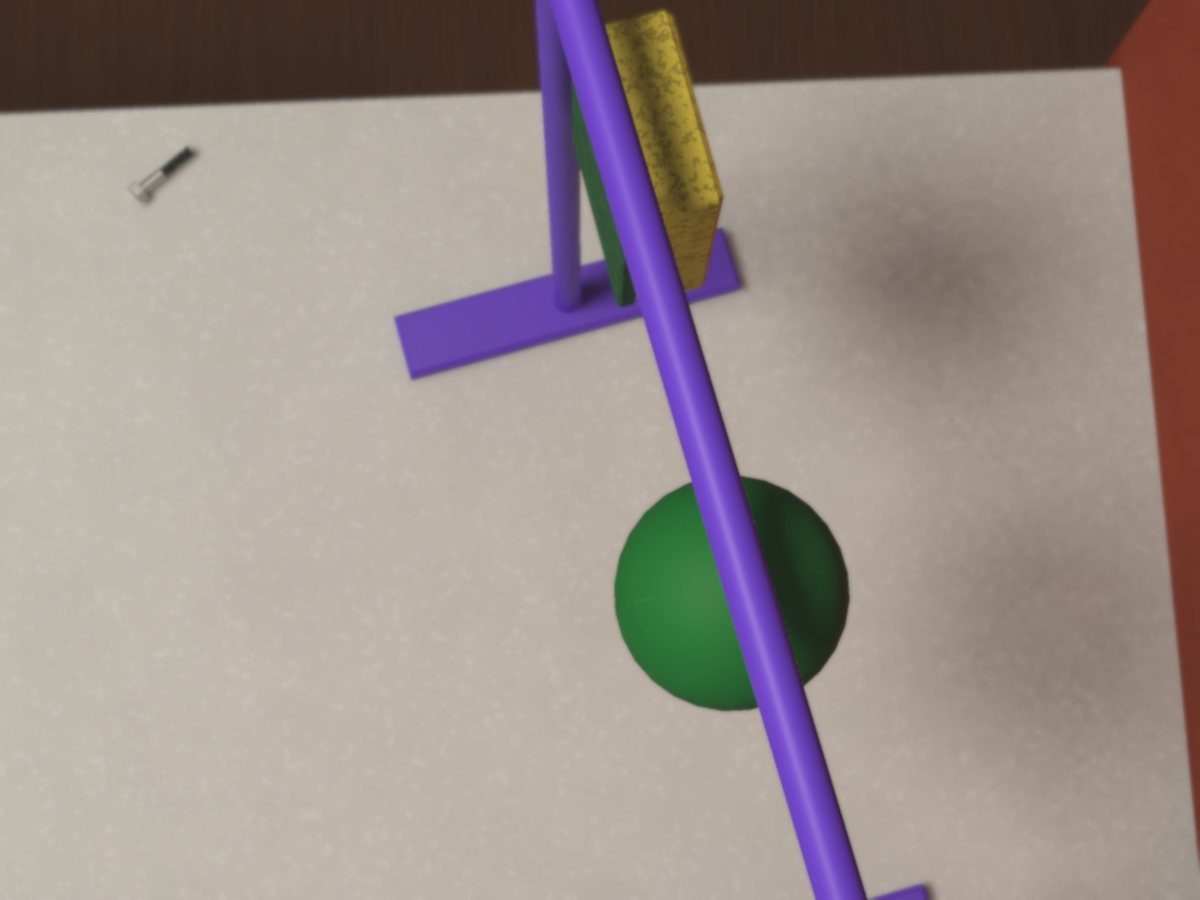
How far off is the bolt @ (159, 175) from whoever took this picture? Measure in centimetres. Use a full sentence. In camera coordinates, the bolt @ (159, 175) has a depth of 92.2 centimeters.
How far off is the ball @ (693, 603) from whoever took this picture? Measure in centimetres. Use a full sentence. In camera coordinates, the ball @ (693, 603) has a depth of 52.2 centimeters.
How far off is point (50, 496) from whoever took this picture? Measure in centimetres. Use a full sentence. In camera coordinates, point (50, 496) has a depth of 90.2 centimeters.
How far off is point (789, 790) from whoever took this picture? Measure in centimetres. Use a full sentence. In camera coordinates, point (789, 790) has a depth of 48.6 centimeters.
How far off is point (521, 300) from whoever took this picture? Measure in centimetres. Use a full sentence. In camera coordinates, point (521, 300) has a depth of 90.8 centimeters.
